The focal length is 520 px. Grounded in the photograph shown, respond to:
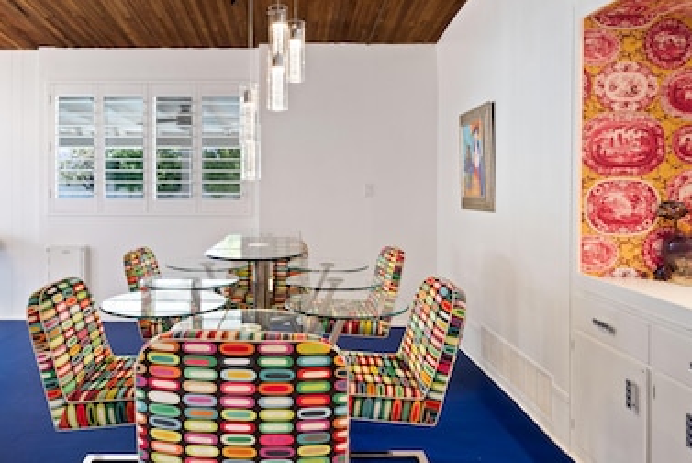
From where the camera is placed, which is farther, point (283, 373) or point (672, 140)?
point (672, 140)

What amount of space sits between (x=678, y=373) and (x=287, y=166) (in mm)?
3671

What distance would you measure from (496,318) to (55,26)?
422 centimetres

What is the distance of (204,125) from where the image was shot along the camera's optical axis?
16.3 feet

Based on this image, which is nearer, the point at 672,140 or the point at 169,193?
the point at 672,140

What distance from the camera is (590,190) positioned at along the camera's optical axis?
96.0 inches

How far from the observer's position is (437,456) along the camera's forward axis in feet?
8.96

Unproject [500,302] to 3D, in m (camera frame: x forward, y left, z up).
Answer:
(3.61, -0.99, -0.44)

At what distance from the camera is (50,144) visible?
4.77m

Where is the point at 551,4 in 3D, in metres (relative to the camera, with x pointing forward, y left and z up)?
(2.63, -1.02, 1.15)

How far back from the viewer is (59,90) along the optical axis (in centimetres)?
472

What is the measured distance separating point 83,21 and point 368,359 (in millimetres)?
3586

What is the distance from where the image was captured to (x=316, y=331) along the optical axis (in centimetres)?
242

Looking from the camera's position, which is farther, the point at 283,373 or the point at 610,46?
the point at 610,46

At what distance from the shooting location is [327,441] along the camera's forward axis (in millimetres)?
1442

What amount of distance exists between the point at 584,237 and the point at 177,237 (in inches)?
148

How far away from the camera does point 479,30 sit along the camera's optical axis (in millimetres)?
3744

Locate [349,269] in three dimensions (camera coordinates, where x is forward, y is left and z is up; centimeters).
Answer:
(347, -1, -23)

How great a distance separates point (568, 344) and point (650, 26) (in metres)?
1.50

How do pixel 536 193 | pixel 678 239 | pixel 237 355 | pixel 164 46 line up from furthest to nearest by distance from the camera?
pixel 164 46 > pixel 536 193 > pixel 678 239 > pixel 237 355

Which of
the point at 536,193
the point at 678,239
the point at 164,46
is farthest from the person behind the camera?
the point at 164,46

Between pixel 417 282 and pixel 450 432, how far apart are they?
2329 millimetres

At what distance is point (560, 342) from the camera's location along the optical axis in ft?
9.04
